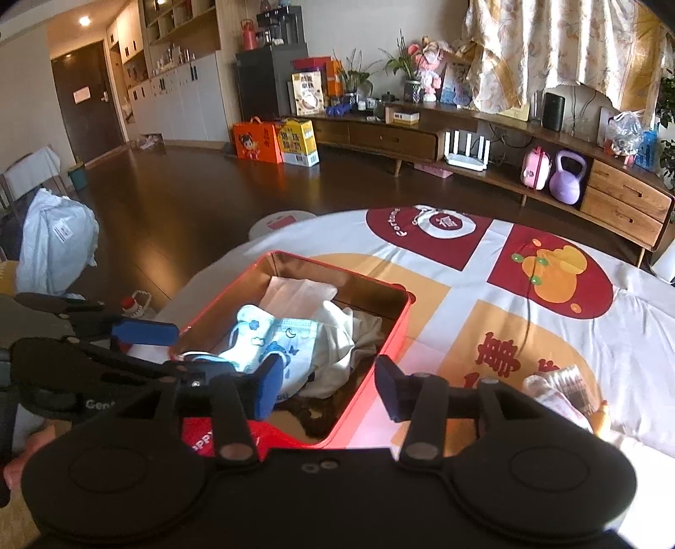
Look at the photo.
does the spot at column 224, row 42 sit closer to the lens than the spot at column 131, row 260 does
No
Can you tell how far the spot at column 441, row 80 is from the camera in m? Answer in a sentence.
The camera is separated from the spot at column 441, row 80 by 1.52 m.
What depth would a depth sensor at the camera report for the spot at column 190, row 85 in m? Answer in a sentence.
The depth of the spot at column 190, row 85 is 2.43 m.
